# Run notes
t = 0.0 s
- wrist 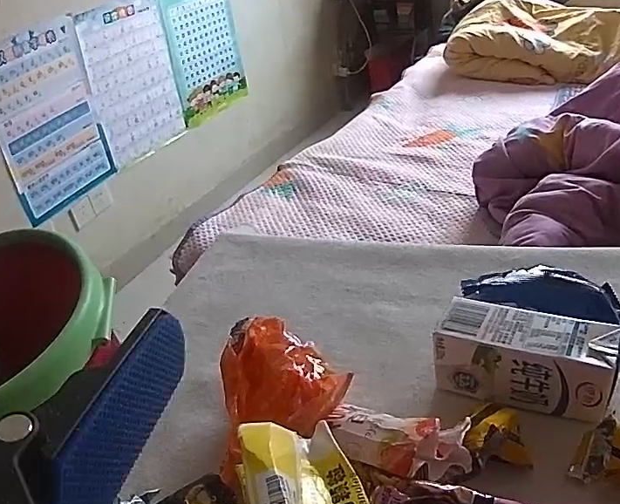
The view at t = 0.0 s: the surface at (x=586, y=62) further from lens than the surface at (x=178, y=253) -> Yep.
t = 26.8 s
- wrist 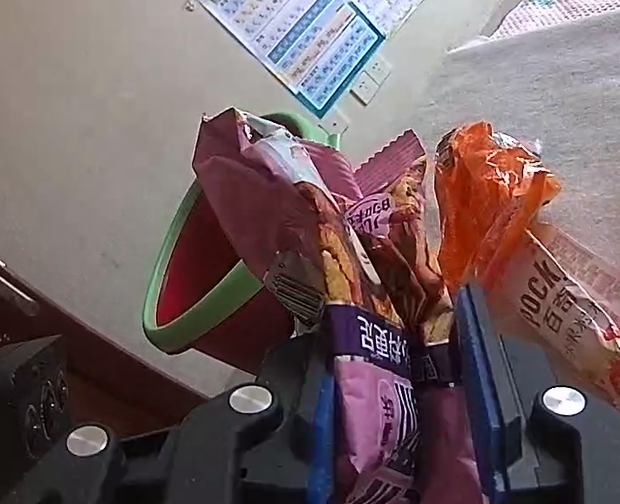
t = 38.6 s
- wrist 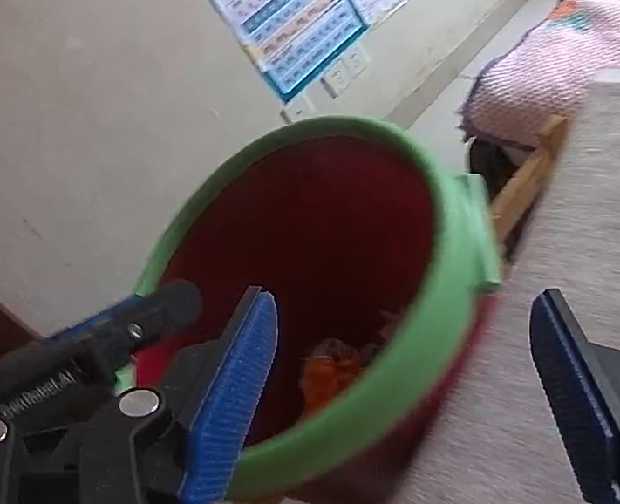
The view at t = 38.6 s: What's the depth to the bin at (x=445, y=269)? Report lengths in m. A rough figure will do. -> I'd estimate 0.2 meters.
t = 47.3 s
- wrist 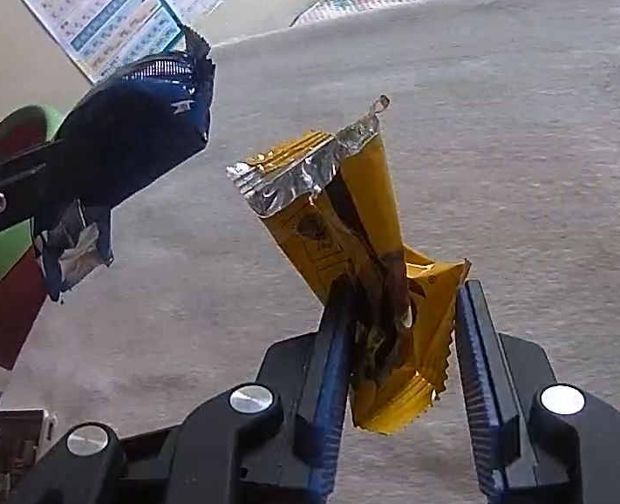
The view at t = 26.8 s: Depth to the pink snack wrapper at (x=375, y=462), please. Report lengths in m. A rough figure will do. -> 0.1 meters from the camera.
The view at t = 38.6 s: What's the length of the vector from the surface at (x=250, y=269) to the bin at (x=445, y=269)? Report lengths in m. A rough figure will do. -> Close to 0.2 meters.
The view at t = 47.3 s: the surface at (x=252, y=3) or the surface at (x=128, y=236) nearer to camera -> The surface at (x=128, y=236), it seems.
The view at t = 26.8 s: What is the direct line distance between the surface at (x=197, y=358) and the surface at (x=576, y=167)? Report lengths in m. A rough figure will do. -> Approximately 1.7 meters.
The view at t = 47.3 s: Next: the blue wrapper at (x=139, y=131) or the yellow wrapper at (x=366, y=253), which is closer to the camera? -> The yellow wrapper is nearer.
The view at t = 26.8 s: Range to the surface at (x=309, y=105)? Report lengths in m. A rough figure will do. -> Close to 1.8 meters.
